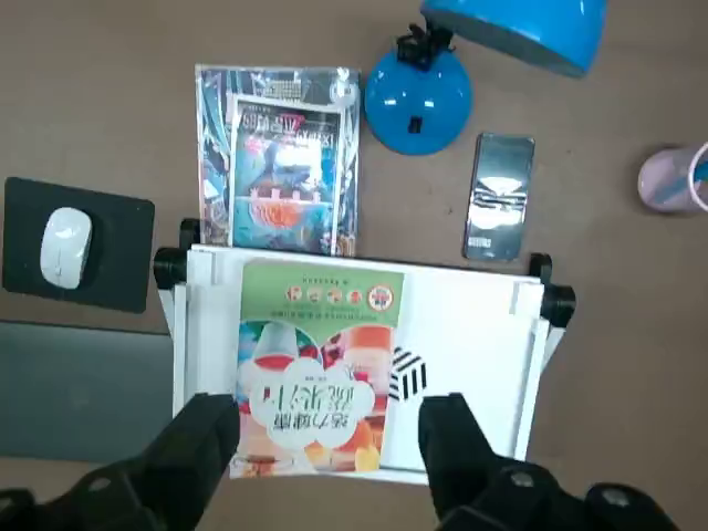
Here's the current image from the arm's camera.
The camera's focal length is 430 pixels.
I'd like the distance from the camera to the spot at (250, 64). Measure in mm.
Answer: 555
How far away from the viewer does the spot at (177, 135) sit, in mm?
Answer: 572
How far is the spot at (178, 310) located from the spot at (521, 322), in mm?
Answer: 387
